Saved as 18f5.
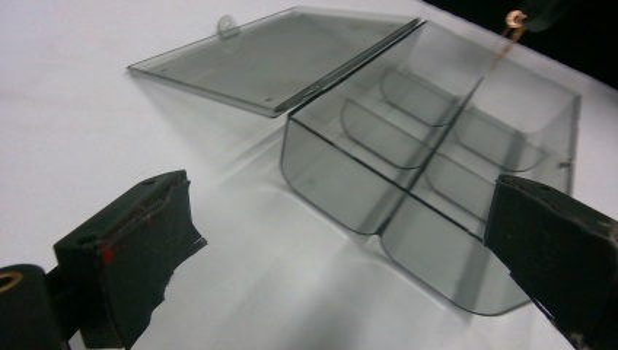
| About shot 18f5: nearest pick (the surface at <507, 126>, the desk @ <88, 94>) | The desk @ <88, 94>. |
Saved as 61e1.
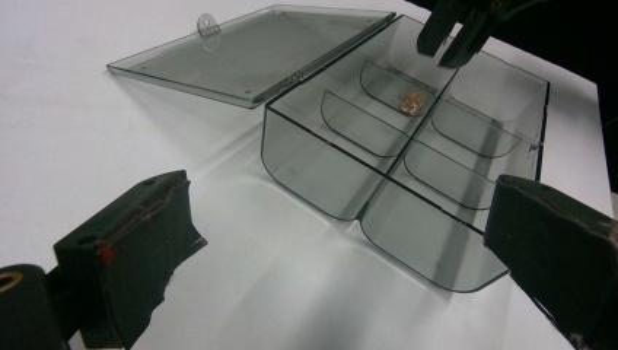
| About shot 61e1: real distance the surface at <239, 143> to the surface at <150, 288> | 0.125 m. |
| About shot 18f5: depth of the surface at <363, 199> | 0.140 m. |
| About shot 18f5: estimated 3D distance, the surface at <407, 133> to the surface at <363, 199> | 0.097 m. |
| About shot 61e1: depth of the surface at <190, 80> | 0.213 m. |
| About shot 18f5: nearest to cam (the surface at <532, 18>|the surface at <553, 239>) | The surface at <553, 239>. |
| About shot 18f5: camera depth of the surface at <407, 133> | 0.217 m. |
